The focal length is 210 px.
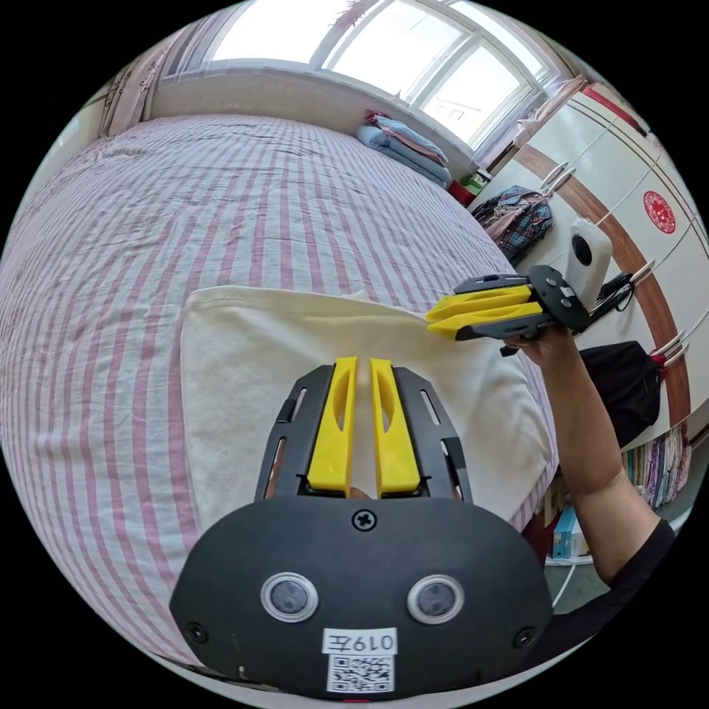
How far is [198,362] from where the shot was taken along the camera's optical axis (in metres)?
0.204

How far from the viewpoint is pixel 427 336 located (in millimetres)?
383

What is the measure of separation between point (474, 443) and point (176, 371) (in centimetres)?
49.8

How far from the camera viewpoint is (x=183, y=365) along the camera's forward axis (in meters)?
0.196

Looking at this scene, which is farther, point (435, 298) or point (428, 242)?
point (428, 242)

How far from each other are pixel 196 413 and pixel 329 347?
18.8cm

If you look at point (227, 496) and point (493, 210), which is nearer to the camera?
point (227, 496)

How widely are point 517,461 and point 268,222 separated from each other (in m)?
0.803

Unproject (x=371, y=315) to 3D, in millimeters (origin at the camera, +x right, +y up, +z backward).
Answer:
(22, 73, -329)

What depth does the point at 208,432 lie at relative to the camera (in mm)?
183

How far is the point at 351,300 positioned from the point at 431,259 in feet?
1.598

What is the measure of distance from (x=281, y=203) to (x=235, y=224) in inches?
6.08

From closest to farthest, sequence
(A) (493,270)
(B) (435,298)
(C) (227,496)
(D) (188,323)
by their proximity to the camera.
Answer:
(C) (227,496) → (D) (188,323) → (B) (435,298) → (A) (493,270)

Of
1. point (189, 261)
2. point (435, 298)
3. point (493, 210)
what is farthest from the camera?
point (493, 210)

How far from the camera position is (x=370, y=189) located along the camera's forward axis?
0.713 m

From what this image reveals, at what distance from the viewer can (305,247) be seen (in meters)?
0.380

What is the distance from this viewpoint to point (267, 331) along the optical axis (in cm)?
25.5

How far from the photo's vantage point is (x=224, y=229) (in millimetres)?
325

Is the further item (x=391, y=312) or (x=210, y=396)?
(x=391, y=312)

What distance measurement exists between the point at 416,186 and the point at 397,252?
3.634 ft

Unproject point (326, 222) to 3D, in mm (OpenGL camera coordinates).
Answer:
(-80, 351, -457)

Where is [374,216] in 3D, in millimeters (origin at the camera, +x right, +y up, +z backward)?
(54, 484, -596)

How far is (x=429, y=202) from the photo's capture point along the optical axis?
1.032 m
